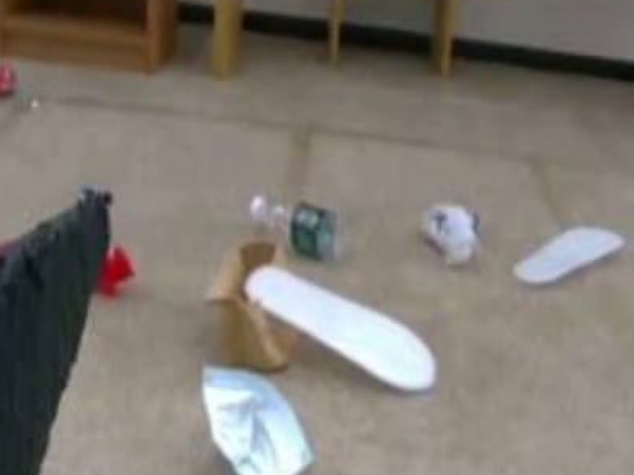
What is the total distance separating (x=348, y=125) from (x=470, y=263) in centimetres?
58.1

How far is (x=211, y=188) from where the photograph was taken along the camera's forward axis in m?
1.47

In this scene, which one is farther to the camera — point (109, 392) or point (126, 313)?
point (126, 313)

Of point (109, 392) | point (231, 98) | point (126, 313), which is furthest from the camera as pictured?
point (231, 98)

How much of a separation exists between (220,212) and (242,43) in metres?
0.98

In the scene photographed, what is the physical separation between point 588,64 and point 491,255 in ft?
4.23

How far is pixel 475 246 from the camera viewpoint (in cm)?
137.3

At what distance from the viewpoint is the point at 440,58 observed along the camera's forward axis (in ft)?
7.33

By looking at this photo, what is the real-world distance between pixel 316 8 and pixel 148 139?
968 millimetres

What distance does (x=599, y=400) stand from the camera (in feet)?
3.40

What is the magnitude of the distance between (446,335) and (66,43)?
126.1 cm

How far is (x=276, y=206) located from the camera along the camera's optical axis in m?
1.31

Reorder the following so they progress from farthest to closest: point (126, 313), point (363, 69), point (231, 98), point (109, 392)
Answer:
point (363, 69) > point (231, 98) > point (126, 313) > point (109, 392)

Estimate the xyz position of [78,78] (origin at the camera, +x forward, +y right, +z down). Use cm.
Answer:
(190.0, -56.9, -29.0)

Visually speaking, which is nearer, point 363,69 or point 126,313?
point 126,313

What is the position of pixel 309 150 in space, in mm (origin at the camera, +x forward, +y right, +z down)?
(1665, -11, -142)

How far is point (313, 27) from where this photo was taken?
245.6 cm

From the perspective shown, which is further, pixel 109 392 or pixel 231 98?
pixel 231 98

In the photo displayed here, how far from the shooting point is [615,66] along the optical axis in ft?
7.95

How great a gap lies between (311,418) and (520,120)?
1.22 meters

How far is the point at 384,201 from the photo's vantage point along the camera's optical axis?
4.892 feet

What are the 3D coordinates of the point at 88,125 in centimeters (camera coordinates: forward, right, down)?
(166.7, -47.9, -18.1)

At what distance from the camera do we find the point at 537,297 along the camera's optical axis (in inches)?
49.08
